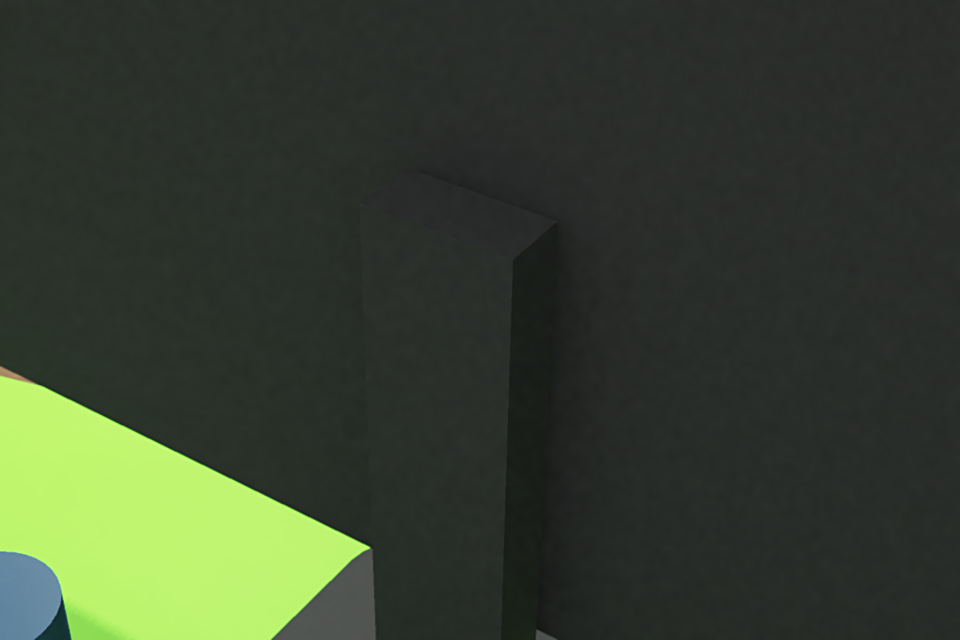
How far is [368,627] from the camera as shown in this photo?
693mm

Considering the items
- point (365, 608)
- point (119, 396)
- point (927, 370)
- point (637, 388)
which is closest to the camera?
point (927, 370)

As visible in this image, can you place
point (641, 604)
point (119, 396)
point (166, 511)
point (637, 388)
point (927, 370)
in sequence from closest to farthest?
point (927, 370), point (637, 388), point (641, 604), point (119, 396), point (166, 511)

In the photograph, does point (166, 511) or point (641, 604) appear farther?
point (166, 511)

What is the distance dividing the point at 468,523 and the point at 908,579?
0.472 ft

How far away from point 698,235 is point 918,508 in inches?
3.96

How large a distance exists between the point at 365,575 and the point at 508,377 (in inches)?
10.70

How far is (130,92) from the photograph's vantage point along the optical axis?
1.799ft

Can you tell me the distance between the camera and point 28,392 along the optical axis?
839mm

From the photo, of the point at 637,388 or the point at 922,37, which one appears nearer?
the point at 922,37

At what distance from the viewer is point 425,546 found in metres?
0.540

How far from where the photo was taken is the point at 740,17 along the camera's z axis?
1.305 feet

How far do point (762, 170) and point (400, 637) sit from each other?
0.812ft

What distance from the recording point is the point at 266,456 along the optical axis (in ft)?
2.012

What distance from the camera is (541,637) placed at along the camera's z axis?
2.262ft

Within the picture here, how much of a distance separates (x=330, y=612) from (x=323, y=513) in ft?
0.344

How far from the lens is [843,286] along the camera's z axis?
0.421 m

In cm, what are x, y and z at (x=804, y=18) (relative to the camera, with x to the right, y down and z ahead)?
(8.1, -7.5, 38.8)

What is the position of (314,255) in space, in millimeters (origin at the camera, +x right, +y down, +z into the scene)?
(-57, -22, 537)

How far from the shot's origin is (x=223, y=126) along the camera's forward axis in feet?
1.738

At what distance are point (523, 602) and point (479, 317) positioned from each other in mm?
130

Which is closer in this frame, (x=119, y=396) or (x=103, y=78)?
(x=103, y=78)

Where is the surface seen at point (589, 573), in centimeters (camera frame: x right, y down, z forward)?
(3.8, 8.8, 54.0)
